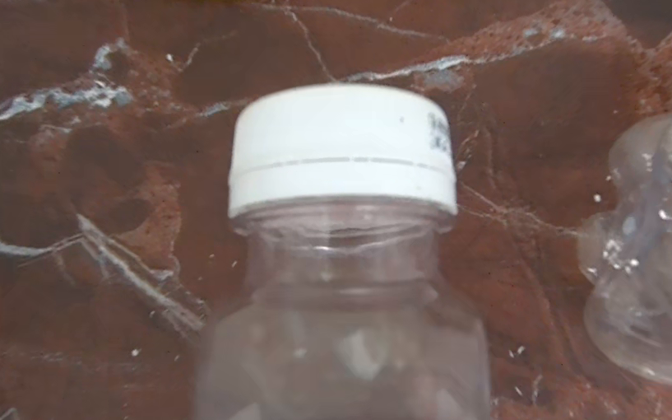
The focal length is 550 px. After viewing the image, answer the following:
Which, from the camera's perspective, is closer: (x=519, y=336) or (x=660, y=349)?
(x=660, y=349)

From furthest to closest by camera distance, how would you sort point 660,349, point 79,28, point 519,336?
point 79,28 > point 519,336 > point 660,349

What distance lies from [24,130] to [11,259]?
38 mm

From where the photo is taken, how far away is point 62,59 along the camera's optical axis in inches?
7.07

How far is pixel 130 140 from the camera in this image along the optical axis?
17.3 centimetres

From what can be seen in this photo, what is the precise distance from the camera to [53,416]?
0.158m

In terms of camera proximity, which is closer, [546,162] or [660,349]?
[660,349]

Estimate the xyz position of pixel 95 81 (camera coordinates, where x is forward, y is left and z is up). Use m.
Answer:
(0.177, 0.075, 0.037)

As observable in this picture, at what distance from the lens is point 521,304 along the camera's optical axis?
6.05 inches

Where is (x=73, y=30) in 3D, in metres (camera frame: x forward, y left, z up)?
(0.181, 0.083, 0.052)

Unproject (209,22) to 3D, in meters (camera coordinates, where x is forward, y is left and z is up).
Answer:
(0.178, 0.039, 0.054)

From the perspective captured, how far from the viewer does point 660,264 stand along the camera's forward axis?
0.368 ft

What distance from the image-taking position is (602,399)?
0.483 ft

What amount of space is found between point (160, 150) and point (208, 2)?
47 millimetres

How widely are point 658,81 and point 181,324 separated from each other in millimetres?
154

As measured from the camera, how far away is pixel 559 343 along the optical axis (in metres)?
0.151

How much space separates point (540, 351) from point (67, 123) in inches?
6.10

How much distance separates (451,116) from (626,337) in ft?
0.244

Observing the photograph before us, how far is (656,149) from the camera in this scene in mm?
118

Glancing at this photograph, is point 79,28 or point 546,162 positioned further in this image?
point 79,28

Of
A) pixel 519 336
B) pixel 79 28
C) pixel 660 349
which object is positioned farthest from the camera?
pixel 79 28

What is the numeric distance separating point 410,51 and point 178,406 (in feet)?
0.391

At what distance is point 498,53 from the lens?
0.552ft
